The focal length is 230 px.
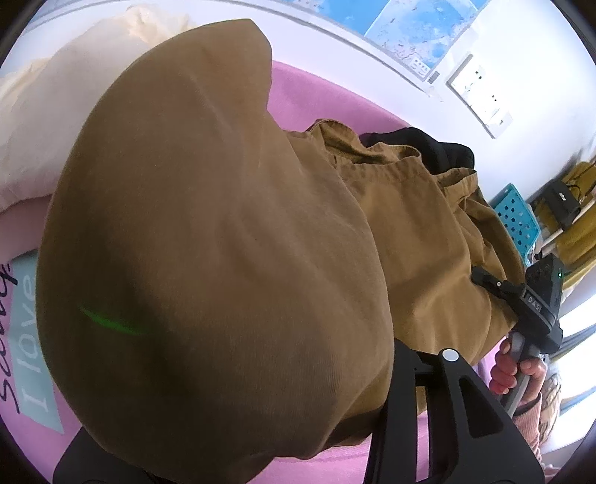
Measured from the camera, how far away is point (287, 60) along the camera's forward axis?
24.5 centimetres

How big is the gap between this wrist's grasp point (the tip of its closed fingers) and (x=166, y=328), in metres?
0.093

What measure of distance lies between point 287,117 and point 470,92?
1.230 feet

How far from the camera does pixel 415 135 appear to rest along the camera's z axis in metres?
0.336

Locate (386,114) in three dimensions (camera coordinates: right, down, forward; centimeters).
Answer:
(15.6, -23.1, 34.4)

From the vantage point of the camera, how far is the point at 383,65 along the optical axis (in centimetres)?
25.9

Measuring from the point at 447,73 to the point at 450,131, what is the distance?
15.6 cm

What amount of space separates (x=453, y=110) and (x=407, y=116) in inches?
4.60

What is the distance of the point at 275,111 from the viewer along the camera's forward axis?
29.5cm

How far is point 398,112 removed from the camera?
34.7cm

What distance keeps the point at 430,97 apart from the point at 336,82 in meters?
0.190

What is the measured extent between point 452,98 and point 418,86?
9.1 centimetres

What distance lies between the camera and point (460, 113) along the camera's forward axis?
13.33 inches

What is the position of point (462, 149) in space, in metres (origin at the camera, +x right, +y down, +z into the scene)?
(0.295, -0.171, 0.314)

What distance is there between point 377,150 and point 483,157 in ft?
1.614

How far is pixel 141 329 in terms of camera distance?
43 millimetres

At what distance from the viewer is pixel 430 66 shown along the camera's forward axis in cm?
25.1

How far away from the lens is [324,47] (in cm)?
23.1

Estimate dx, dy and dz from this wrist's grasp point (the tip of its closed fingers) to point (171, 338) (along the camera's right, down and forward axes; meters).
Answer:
(-0.029, -0.013, -0.087)

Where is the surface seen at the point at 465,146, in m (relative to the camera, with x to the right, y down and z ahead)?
(0.305, -0.178, 0.314)
